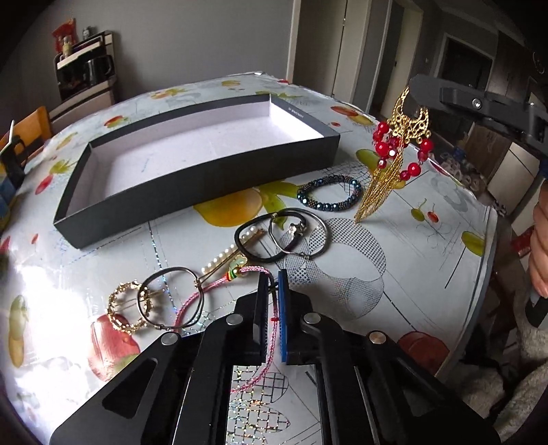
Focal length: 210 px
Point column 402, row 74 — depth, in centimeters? 201.3 centimeters
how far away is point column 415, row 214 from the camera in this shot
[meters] 0.193 meters
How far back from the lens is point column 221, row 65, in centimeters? 111.8 centimeters
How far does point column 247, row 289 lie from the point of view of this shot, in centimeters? 13.5 centimeters
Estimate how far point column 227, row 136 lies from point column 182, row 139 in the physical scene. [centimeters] 6.4 centimeters
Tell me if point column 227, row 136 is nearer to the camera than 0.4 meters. yep
